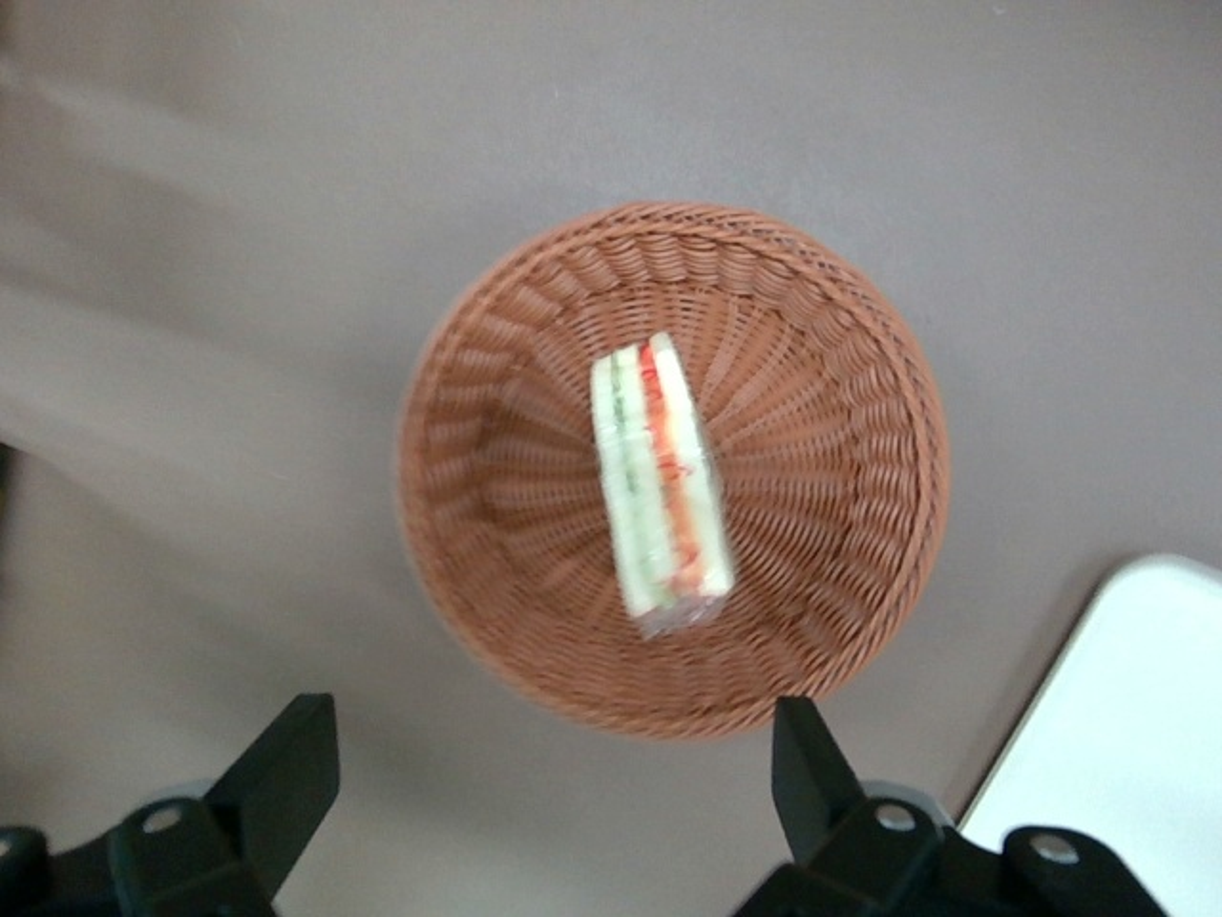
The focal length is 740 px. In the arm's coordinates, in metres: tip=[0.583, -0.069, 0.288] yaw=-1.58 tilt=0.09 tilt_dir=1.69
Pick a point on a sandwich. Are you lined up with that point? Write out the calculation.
Sandwich: pixel (659, 488)
Going straight down, the gripper lands at: (625, 507)
Error right in the picture ~ 0.017 m
Error up in the picture ~ 0.009 m
Picture right, in the arm's axes = (cos(yaw), sin(yaw)) = (cos(-1.58), sin(-1.58)) = (-0.009, -1.000)
Picture up, in the arm's axes = (-sin(yaw), cos(yaw)) = (1.000, -0.009)
Move = error right * picture right + error up * picture up = 0.017 * (-0.009, -1.000) + 0.009 * (1.000, -0.009) = (0.009, -0.017) m
Goal = tip + move = (0.583, -0.069) + (0.009, -0.017) = (0.592, -0.086) m
Length of the move = sqrt(0.009**2 + (-0.017)**2) = 0.019 m
Lined up (within 0.02 m)? 0.019 < 0.02, so yes
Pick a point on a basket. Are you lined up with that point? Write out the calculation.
Basket: pixel (863, 402)
Going straight down, the gripper lands at: (625, 507)
Error right in the picture ~ 0.126 m
Error up in the picture ~ 0.043 m
Picture right, in the arm's axes = (cos(yaw), sin(yaw)) = (cos(-1.58), sin(-1.58)) = (-0.009, -1.000)
Picture up, in the arm's axes = (-sin(yaw), cos(yaw)) = (1.000, -0.009)
Move = error right * picture right + error up * picture up = 0.126 * (-0.009, -1.000) + 0.043 * (1.000, -0.009) = (0.042, -0.126) m
Goal = tip + move = (0.583, -0.069) + (0.042, -0.126) = (0.625, -0.195) m
Length of the move = sqrt(0.042**2 + (-0.126)**2) = 0.133 m
Lined up (within 0.02 m)? 0.133 >= 0.02, so no
